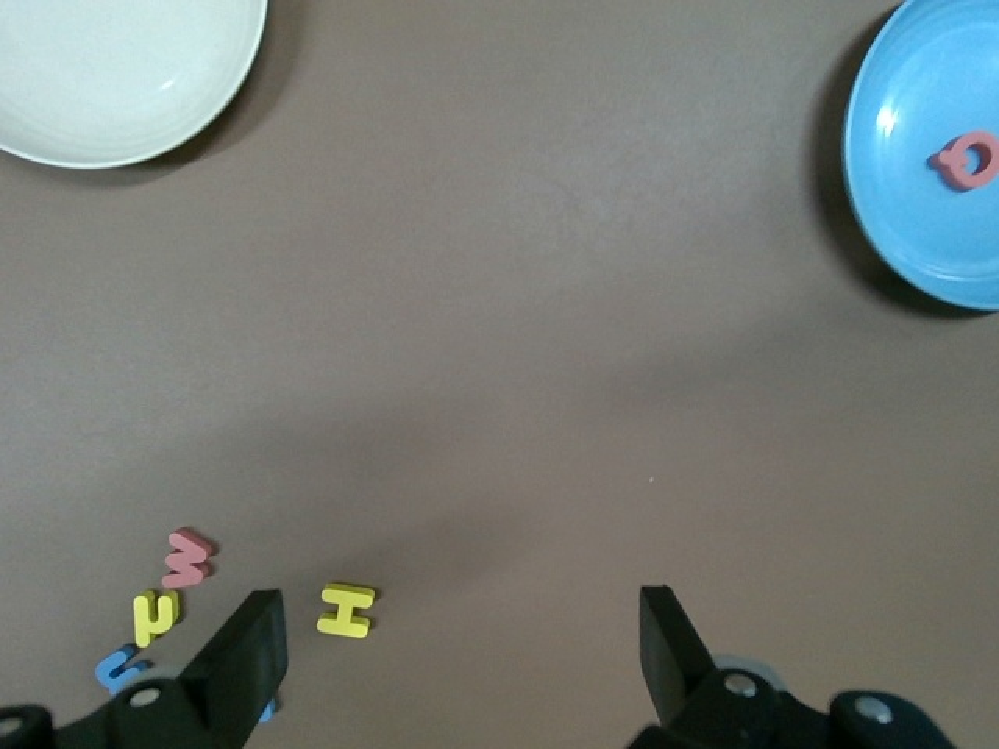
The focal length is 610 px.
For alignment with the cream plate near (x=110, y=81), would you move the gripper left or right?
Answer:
Left
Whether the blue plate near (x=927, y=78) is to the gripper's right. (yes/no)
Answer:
Yes
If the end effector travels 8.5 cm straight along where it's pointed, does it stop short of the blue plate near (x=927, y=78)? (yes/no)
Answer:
Yes
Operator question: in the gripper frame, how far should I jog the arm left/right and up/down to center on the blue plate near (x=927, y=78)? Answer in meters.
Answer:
0.263 m to the right, 0.212 m up
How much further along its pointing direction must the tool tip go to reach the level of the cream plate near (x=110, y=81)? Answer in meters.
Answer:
0.199 m
